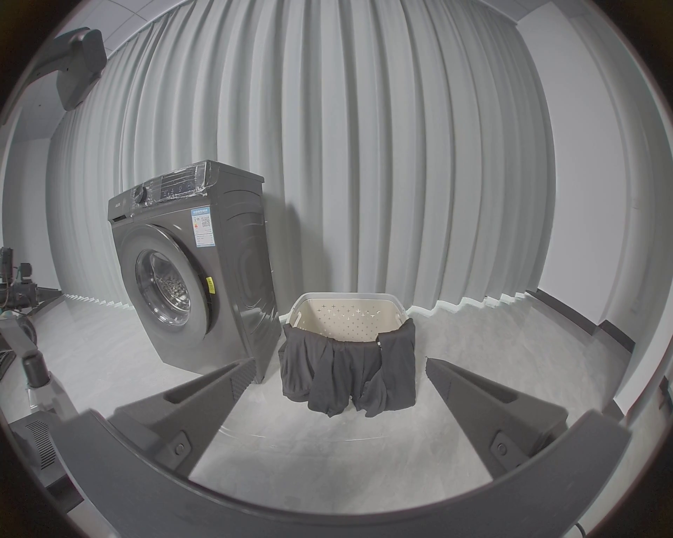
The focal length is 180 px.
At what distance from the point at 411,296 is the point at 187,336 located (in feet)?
4.004

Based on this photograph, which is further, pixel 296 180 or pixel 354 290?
pixel 354 290

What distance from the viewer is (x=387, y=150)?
0.858 m

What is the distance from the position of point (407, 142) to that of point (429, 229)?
0.521 metres

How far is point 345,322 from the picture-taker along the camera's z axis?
75.5cm

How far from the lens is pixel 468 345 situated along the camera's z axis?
32.35 inches

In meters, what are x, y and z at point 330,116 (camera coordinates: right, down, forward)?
(-0.031, -0.816, 0.804)

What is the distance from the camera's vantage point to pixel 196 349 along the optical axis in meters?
0.591

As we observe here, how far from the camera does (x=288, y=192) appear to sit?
0.947 meters

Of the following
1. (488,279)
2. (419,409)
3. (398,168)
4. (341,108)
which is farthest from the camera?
(488,279)

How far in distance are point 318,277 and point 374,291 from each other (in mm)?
352

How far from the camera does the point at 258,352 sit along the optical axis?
674 mm

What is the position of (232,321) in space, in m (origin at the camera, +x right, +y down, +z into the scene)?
(-0.340, 0.171, 0.535)

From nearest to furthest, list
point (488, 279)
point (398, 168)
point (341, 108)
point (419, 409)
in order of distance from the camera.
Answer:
1. point (419, 409)
2. point (341, 108)
3. point (398, 168)
4. point (488, 279)

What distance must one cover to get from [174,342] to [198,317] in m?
0.268

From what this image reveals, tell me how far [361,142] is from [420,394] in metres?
1.239

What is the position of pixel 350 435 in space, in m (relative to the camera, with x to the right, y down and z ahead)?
(0.047, 0.556, 0.475)

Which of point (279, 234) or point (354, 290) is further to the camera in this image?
point (354, 290)

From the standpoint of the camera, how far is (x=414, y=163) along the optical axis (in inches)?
33.69

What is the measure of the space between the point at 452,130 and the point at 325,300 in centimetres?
117.9

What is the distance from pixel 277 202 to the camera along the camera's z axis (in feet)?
3.093

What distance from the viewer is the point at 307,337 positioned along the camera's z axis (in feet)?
1.584

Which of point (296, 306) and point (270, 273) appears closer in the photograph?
point (296, 306)
